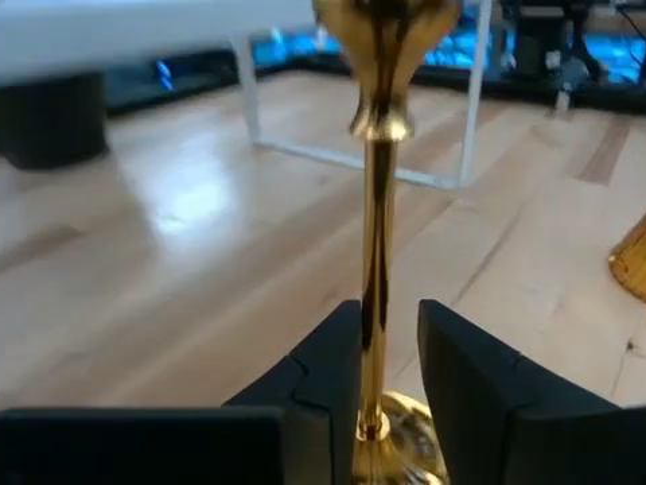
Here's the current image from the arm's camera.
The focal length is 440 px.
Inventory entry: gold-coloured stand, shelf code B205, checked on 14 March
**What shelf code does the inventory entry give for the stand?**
The shelf code given is B205.

**Estimate, in the real 3D scene, the distance from the surface at column 81, row 257 to the stem @ column 378, row 270.**
26.2 cm.

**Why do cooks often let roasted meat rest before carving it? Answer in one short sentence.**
Resting helps the meat keep more of its juices when it is cut.

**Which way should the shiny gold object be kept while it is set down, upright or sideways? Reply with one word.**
Upright

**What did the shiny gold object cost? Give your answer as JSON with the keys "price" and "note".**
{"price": null, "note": "The price can't be told from the photo."}

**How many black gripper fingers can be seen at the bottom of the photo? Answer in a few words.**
Two fingers.

